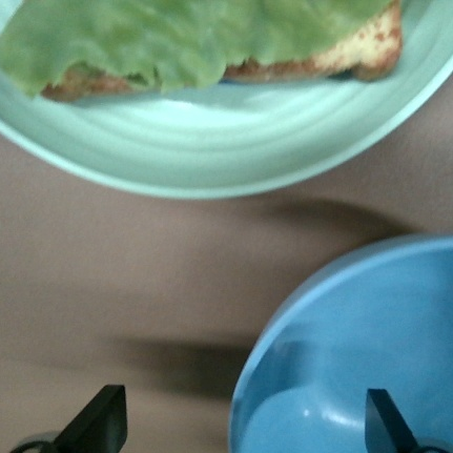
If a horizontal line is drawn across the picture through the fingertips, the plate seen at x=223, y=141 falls above it.
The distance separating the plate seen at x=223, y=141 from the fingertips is 0.11 m.
